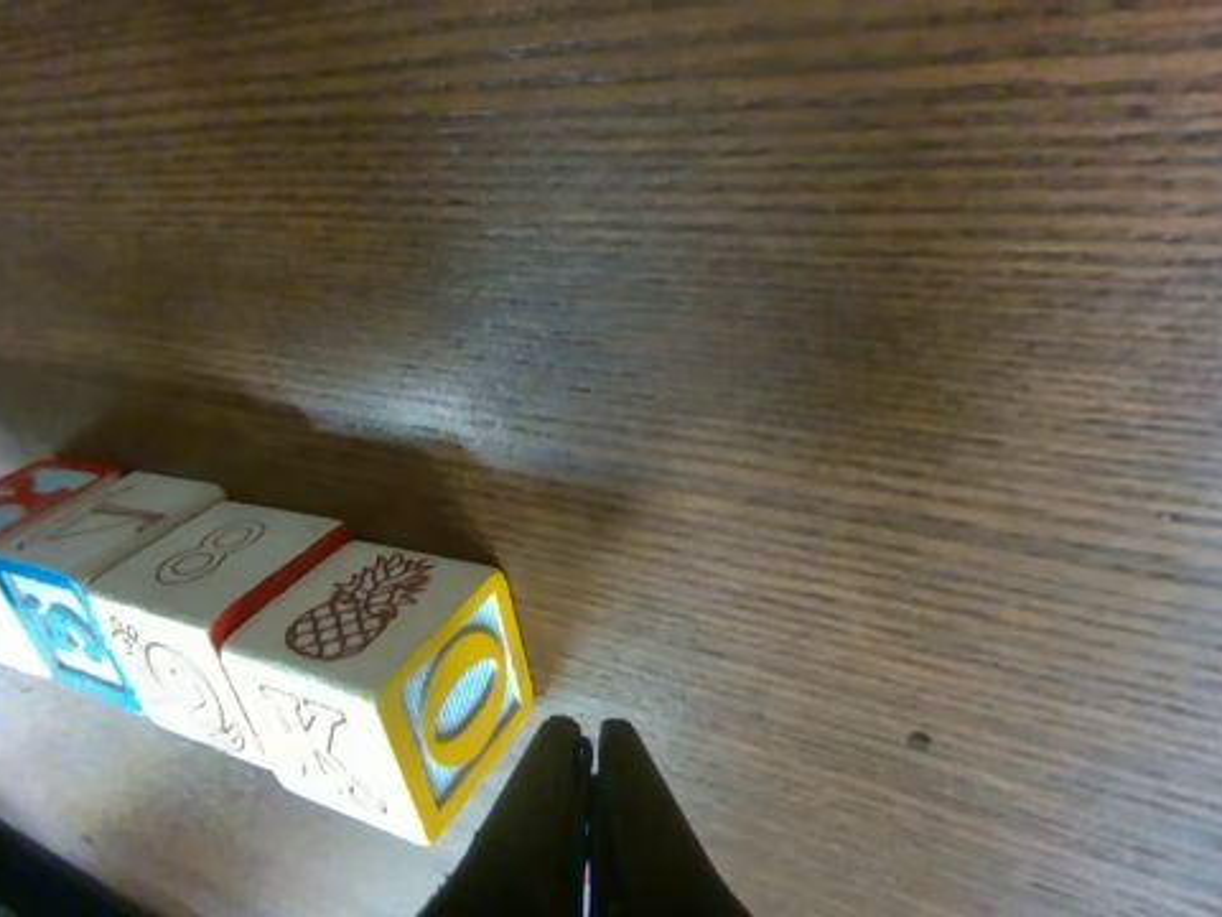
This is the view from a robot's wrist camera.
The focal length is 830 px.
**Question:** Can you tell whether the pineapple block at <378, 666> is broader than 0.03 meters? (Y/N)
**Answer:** Y

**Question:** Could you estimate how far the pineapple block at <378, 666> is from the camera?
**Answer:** About 10.8 centimeters

